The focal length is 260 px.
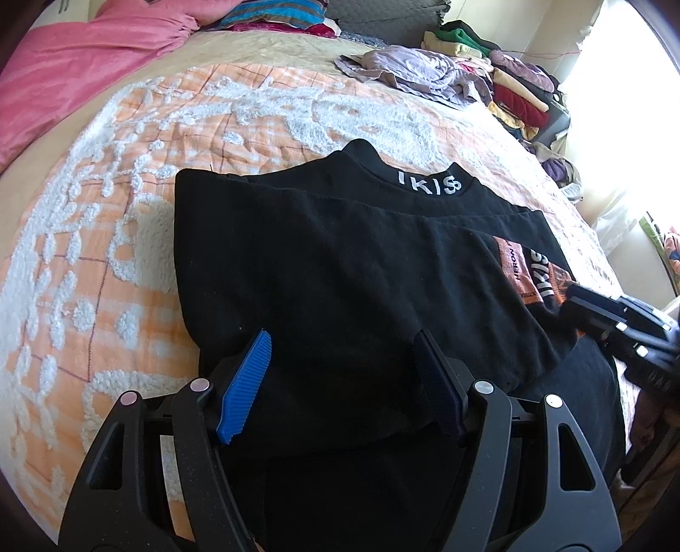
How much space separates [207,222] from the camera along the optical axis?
122mm

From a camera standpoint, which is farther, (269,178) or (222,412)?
(269,178)

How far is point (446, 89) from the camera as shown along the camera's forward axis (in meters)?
0.585

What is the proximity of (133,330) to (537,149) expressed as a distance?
185.1 centimetres

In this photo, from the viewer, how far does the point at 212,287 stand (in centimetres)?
11.3

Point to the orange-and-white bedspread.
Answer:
[106, 237]

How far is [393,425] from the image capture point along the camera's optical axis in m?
0.097

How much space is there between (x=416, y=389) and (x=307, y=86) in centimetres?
43.8

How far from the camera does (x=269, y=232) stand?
0.426 ft

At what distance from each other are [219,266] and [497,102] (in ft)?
5.986

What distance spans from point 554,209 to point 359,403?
534 mm

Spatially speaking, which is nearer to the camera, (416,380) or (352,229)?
(416,380)

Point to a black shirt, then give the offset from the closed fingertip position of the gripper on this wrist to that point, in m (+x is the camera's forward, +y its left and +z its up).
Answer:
[340, 263], offset (0.001, -0.001, 0.039)

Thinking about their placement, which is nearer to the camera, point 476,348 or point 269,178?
point 476,348

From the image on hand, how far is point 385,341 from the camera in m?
0.115

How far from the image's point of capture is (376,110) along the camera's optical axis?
0.348 meters

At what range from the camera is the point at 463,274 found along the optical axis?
163 mm

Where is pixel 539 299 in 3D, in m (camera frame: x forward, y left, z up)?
(0.176, -0.171, -0.024)

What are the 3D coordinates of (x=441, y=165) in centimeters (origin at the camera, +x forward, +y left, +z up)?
(30.1, -13.2, 13.6)
